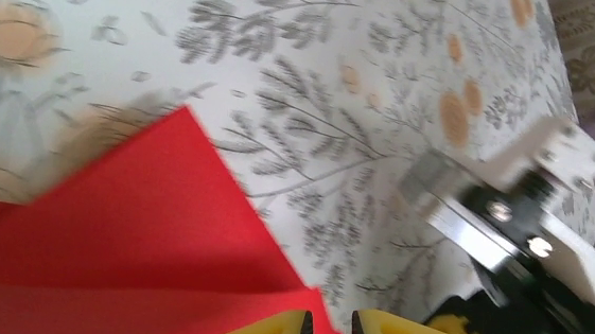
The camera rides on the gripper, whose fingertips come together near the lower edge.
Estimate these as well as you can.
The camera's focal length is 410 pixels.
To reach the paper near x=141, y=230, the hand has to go left.
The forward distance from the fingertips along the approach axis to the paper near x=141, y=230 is 3 cm.
